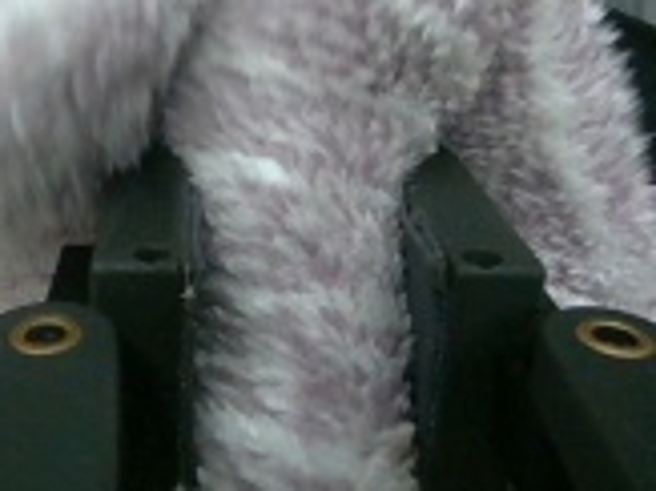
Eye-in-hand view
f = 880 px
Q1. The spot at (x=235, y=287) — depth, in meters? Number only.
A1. 0.086

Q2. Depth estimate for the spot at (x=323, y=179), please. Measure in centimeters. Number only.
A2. 8.8

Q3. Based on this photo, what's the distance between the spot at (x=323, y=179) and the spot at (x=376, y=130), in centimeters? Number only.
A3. 0.8

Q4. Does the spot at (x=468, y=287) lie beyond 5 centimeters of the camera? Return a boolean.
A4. true

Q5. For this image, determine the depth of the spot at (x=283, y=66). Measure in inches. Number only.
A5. 3.4

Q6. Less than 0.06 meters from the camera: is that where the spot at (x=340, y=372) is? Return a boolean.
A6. false

